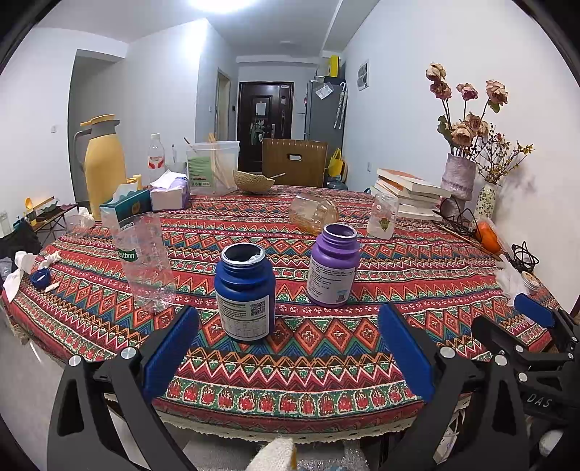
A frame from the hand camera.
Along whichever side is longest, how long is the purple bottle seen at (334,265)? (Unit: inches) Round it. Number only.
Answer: 4
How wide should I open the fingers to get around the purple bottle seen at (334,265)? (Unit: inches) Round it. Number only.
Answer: 2
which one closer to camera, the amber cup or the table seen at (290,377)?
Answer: table
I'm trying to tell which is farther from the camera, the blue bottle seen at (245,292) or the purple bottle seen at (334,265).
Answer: purple bottle
